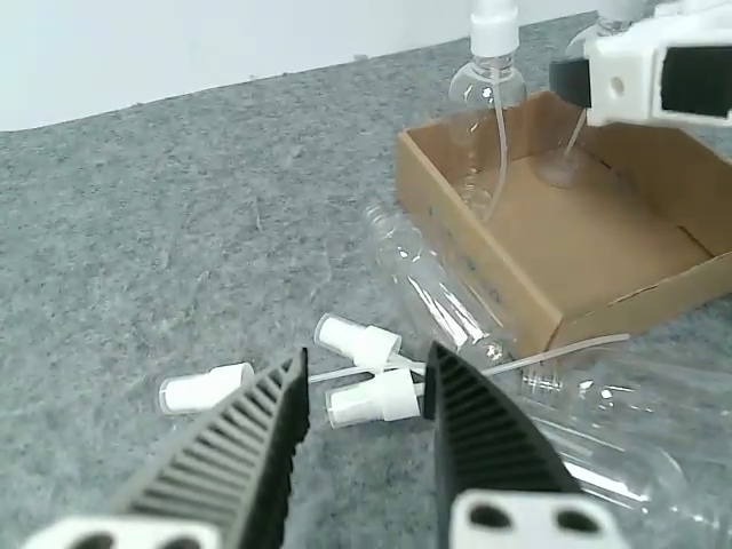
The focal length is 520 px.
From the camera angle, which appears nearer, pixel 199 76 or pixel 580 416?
pixel 580 416

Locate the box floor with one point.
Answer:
[583, 235]

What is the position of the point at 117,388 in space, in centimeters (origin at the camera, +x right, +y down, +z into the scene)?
(-12.4, 5.4, 25.8)

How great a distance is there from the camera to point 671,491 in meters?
0.21

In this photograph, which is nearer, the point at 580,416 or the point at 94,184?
the point at 580,416

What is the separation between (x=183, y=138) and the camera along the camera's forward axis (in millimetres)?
413

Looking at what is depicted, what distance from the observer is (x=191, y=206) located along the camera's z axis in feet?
1.16

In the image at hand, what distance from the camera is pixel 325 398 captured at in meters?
0.24

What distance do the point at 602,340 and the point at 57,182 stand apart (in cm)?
38.1

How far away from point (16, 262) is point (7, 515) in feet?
0.55

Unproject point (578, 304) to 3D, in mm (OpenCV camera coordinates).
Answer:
(119, 14, 290)

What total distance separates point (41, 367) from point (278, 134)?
237 mm

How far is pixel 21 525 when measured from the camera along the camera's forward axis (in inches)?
8.59

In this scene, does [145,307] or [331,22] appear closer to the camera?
[145,307]

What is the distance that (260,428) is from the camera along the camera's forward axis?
9.7cm

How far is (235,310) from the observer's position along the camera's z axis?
288 mm

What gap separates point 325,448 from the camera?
0.22 meters
